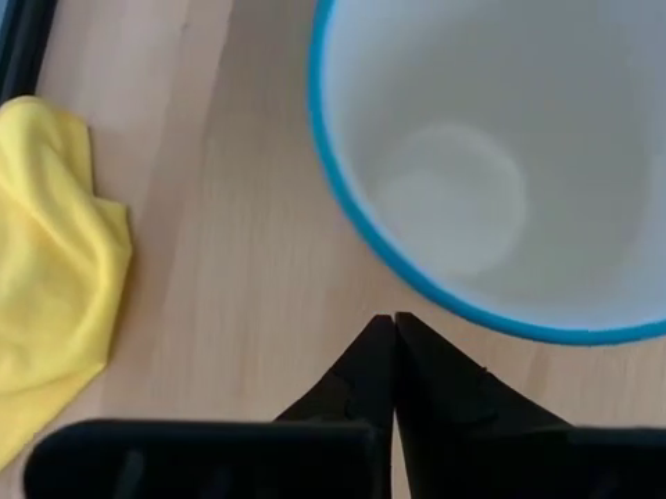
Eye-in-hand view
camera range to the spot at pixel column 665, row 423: 0.163 m
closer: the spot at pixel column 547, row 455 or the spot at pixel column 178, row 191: the spot at pixel column 547, row 455
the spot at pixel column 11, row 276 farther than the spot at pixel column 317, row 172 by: 0.115 m
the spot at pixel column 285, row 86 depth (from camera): 0.182 m
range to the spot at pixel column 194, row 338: 0.172 m
